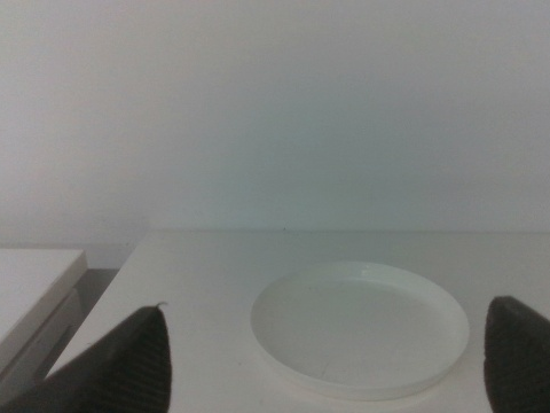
Question: I need the depth offset of the spot at (262, 279) relative to the spot at (207, 337), please. Give it in mm.
Answer: 95

Question: Which one is less deep in the scene, the spot at (26, 38) or the spot at (272, 355)?
Answer: spot at (272, 355)

Question: Is it the spot at (235, 344) or the spot at (426, 141) that's closer to the camera?
Answer: spot at (235, 344)

Question: Please verify whether the lens is less than 900 millimetres from the spot at (452, 353). Write 1 for yes and 0 for no.
Answer: 1

Question: I'm wondering how far the spot at (235, 344) is from the spot at (207, 337). Give it in mm.
Answer: 27

